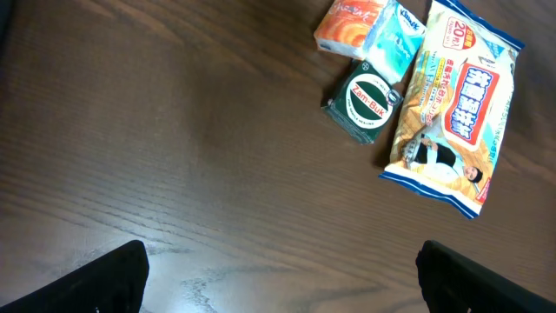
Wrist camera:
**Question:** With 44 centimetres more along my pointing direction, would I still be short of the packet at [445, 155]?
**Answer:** No

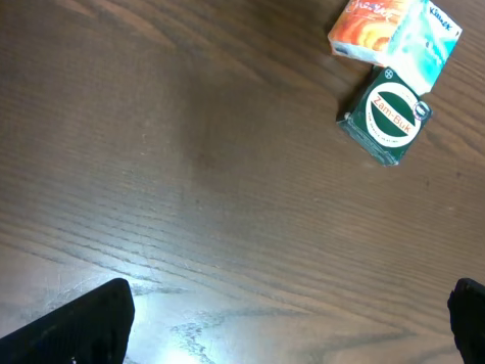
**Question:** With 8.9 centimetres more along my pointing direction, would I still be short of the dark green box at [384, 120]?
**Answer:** Yes

